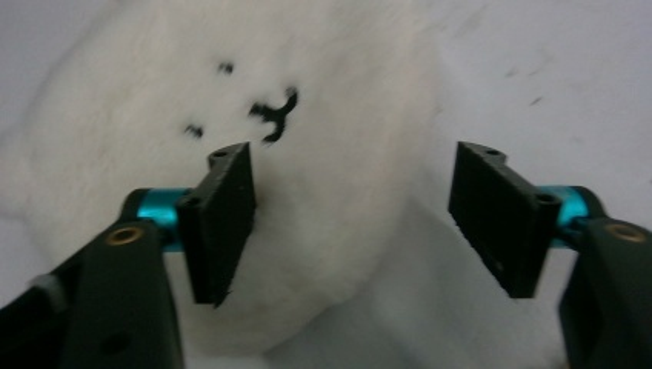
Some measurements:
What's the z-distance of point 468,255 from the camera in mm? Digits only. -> 103
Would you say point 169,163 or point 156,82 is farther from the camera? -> point 156,82
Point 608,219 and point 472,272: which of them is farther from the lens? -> point 472,272
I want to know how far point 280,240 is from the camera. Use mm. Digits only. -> 101
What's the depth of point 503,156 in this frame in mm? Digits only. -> 85
